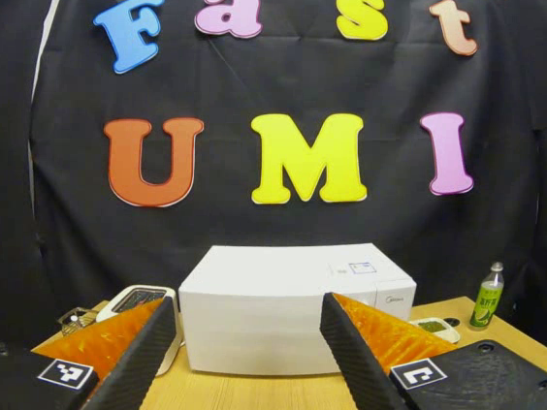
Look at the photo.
In the real scene, the point at column 382, row 101 and the point at column 246, row 327 are separated by 78 cm, point to point.
The point at column 246, row 327 has a depth from the camera of 48 cm.
The distance from the point at column 339, row 233 to the point at column 370, row 377 is 81 cm.
With the point at column 370, row 377 set to zero depth, the point at column 339, row 233 sits at 80 cm.
The z-distance from the camera to the point at column 485, row 140 is 84 cm.
